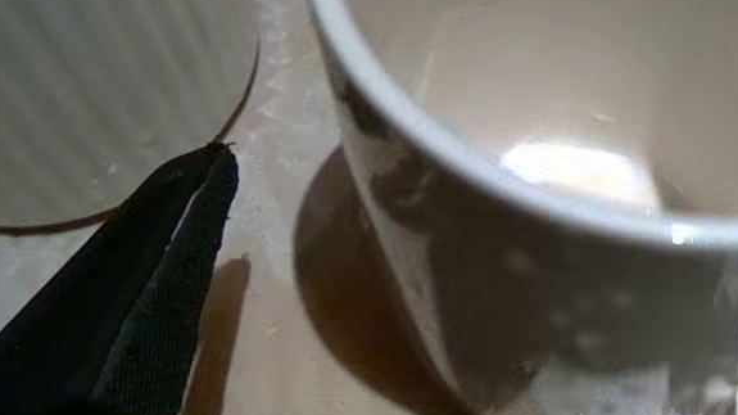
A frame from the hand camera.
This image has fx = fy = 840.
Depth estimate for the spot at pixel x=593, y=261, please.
0.080 m.
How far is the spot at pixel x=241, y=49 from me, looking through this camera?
0.197 m.
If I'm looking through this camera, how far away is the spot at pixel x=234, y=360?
0.187 m.
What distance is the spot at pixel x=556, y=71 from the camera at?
0.154 m.
